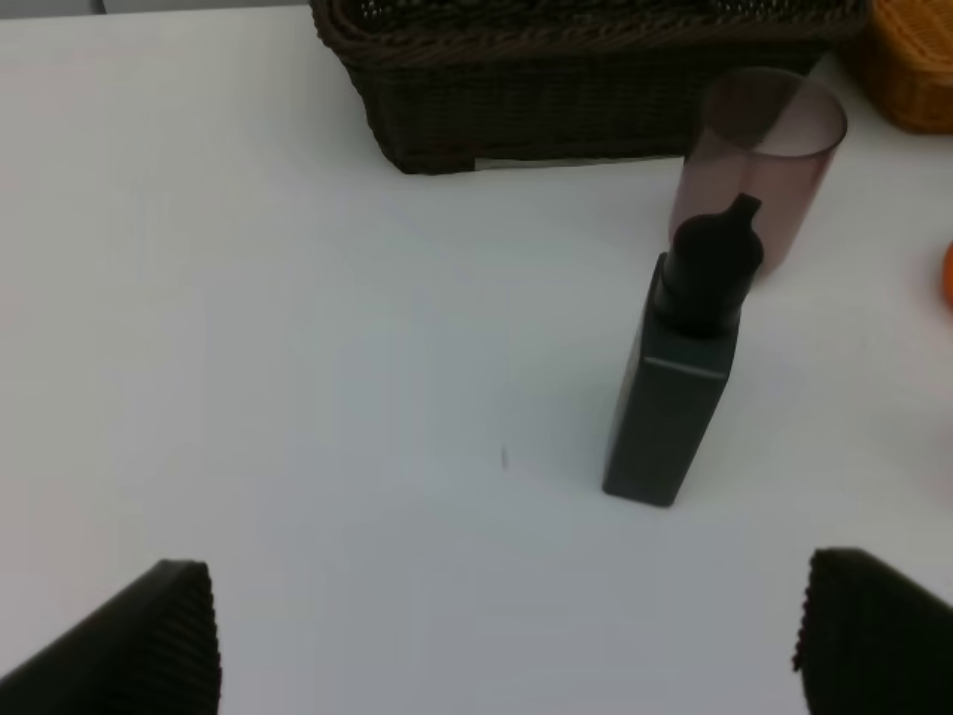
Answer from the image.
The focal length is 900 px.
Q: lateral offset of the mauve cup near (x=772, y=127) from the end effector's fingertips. right: 145 mm
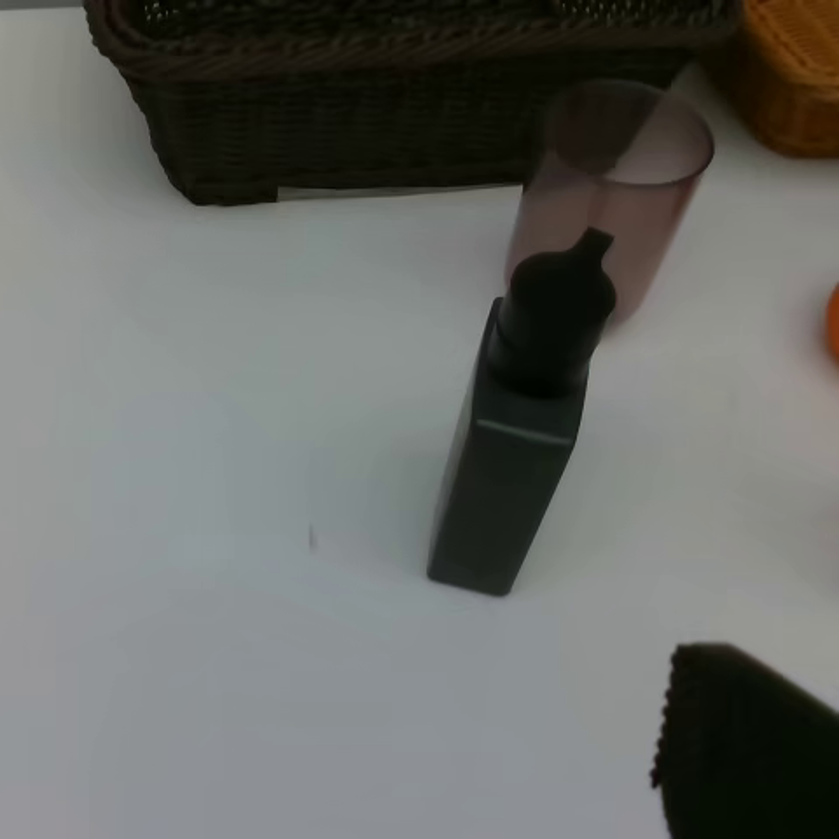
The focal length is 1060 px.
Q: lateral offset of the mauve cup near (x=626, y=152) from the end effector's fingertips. right: 145 mm
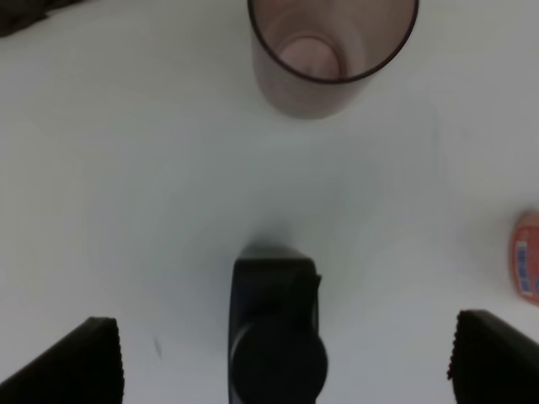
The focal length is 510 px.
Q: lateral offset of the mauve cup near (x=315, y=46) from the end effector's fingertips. right: 20 mm
